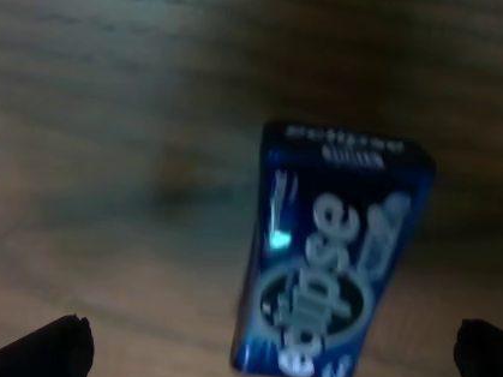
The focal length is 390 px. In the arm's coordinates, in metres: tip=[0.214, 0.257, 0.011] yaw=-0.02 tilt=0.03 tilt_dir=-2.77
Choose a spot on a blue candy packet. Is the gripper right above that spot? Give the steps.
Blue candy packet: pixel (334, 268)
Spot straight below the gripper: (279, 316)
Gap right in the image ≈ 0.013 m
Gap up in the image ≈ 0.016 m
Image right, in the arm's axes = (cos(yaw), sin(yaw)) = (cos(-0.02), sin(-0.02)) = (1.000, -0.020)
Image up, in the arm's axes = (-sin(yaw), cos(yaw)) = (0.020, 1.000)
Move = gap right · image right + gap up · image up = 0.013 · (1.000, -0.020) + 0.016 · (0.020, 1.000) = (0.013, 0.016) m
Target = tip + move = (0.214, 0.257) + (0.013, 0.016) = (0.227, 0.273) m
Length of the move = √(0.013² + 0.016²) = 0.021 m
Lined up (within 0.02 m)? 0.021 ≥ 0.02, so no
